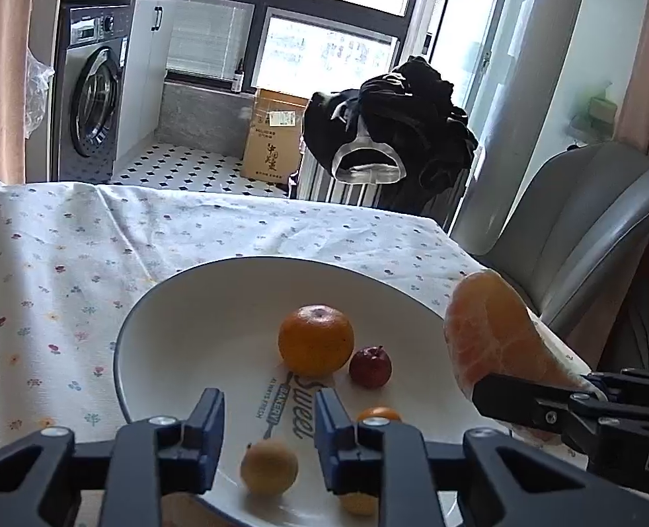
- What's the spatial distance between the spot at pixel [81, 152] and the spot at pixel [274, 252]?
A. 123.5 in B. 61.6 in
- B.
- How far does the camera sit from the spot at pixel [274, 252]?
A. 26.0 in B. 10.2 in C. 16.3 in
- C.
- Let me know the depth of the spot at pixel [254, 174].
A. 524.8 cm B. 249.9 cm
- B.
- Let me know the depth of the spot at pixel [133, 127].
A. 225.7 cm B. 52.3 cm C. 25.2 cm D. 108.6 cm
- A.
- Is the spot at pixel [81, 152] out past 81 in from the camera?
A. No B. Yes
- A.
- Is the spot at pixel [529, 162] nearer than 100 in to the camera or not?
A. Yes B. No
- A.
